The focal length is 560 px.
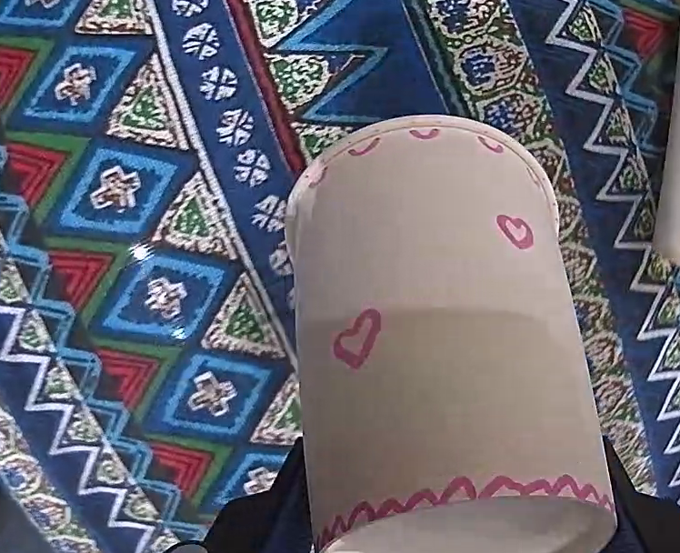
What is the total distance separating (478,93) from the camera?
16.4 centimetres

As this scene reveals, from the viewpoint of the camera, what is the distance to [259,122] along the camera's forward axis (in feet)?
0.533

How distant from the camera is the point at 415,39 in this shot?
0.160 metres

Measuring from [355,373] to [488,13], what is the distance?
12.9cm

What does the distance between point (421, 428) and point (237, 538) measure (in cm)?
3.5

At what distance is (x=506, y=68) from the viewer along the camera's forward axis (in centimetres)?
16.3

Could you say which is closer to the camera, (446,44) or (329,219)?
(329,219)

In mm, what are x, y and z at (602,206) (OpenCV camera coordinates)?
(87, -24, 172)

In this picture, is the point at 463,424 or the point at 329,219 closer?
the point at 463,424

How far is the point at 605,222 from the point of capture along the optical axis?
17.3 cm

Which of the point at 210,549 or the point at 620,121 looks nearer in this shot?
the point at 210,549

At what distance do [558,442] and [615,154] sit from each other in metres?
0.128

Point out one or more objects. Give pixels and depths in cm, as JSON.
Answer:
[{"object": "patterned tablecloth", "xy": [128, 142], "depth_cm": 16.0}]

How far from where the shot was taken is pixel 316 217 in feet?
0.397

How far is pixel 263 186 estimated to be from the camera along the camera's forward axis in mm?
166

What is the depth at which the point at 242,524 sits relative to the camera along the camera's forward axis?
85mm

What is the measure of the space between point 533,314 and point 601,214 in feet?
0.335

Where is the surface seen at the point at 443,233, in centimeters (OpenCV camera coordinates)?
(1.9, -0.8, 10.0)
